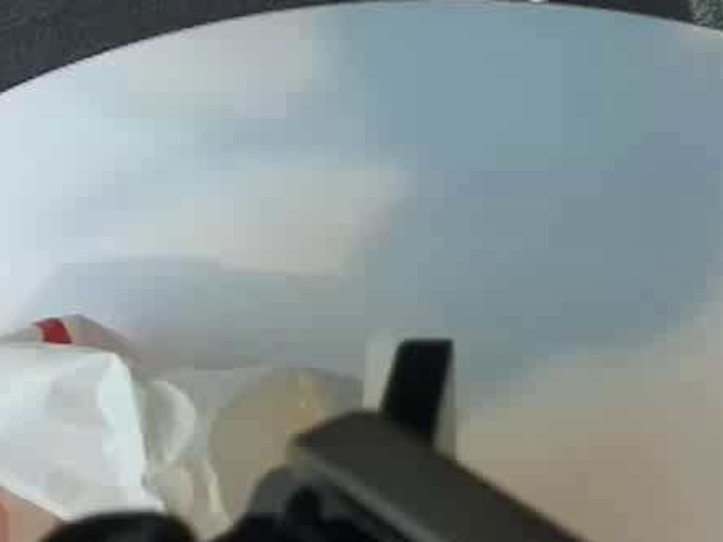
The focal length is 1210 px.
the spot at pixel (329, 137) distance from lens - 20.6 inches.
the spot at pixel (388, 518) camera depth - 4.2 inches.
the spot at pixel (275, 240) depth from viewpoint - 21.4 inches.
lens-to-spot at pixel (370, 372) distance - 21.6 inches.
the spot at pixel (692, 81) depth - 18.9 inches.
lens-to-spot at pixel (189, 220) distance - 21.7 inches.
straight-line distance the spot at pixel (329, 137) to the spot at pixel (692, 81) - 6.2 inches.
